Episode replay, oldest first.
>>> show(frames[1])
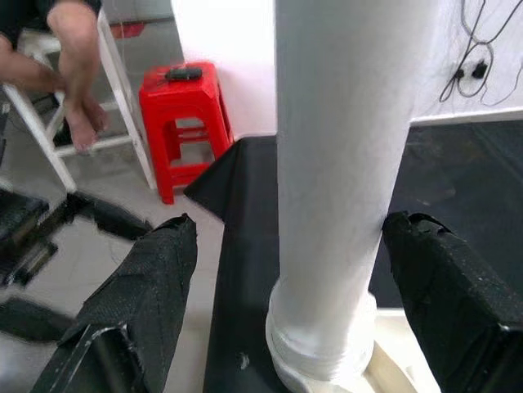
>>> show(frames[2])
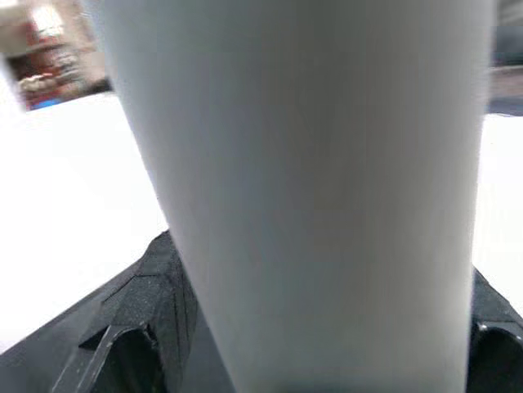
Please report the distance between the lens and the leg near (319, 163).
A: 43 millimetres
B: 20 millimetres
A
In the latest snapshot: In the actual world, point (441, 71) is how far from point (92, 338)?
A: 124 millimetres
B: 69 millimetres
B
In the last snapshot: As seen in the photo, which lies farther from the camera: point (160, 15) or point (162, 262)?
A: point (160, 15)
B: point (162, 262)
B
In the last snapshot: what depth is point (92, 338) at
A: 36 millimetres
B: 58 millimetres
B
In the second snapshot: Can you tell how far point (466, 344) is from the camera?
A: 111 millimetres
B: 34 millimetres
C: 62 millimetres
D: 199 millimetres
C
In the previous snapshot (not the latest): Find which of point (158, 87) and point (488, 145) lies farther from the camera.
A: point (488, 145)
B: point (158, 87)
B
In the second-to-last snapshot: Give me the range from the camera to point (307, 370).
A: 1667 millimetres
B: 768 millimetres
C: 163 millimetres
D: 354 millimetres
C
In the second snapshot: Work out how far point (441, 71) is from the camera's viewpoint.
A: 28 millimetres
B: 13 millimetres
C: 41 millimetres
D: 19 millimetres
C
